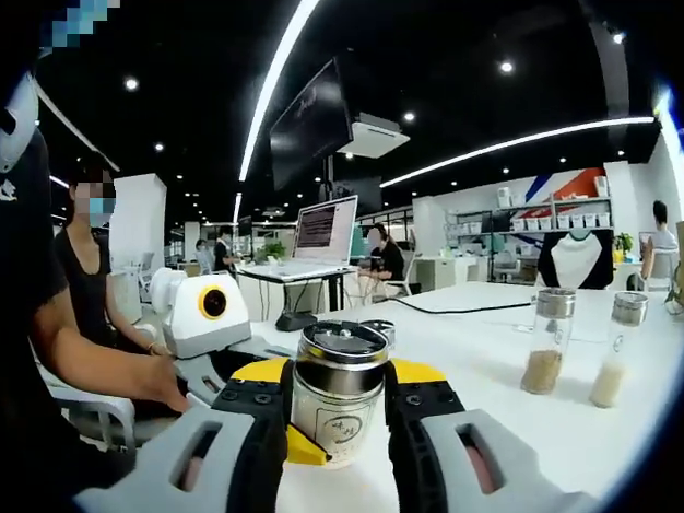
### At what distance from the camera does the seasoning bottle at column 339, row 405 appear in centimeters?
9cm

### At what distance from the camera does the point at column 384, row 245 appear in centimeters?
249cm

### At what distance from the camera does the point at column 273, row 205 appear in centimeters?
563cm

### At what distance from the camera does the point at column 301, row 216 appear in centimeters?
100cm

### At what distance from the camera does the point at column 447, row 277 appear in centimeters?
321cm

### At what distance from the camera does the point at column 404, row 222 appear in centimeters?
560cm

